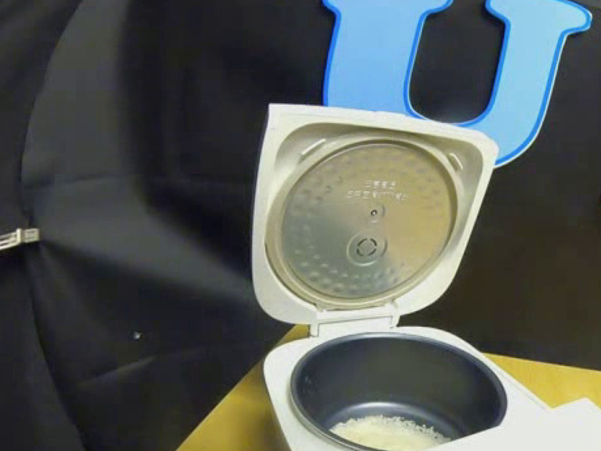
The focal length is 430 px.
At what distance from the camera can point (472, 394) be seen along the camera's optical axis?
1.225 ft

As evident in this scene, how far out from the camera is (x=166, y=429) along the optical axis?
0.721 metres

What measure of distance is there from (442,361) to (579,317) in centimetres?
30.1

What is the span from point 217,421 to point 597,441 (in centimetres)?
45.3

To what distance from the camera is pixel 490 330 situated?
601mm

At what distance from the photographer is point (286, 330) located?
0.799 metres

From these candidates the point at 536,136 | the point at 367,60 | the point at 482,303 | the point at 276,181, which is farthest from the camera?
the point at 482,303

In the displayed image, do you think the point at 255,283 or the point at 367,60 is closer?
the point at 255,283

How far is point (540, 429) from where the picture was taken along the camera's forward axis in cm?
21.3

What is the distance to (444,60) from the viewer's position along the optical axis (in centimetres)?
47.9

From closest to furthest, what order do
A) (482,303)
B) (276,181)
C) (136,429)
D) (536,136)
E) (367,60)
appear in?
(276,181)
(536,136)
(367,60)
(482,303)
(136,429)

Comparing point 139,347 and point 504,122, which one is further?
point 139,347

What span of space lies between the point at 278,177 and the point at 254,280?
0.113 meters

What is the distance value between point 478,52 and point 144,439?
0.897 metres

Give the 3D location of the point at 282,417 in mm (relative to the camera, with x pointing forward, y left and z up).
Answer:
(306, 24, -168)

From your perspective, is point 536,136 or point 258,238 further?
point 536,136

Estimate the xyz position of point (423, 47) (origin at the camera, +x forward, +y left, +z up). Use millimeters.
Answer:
(485, -128, 265)

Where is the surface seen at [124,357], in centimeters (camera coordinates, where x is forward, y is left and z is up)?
(70.9, 34.9, -23.9)

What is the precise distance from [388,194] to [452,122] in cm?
17.7

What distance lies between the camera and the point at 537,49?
0.426m

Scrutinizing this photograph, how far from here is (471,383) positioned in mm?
379

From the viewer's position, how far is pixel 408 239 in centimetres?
44.3

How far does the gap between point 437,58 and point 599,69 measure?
0.668 ft
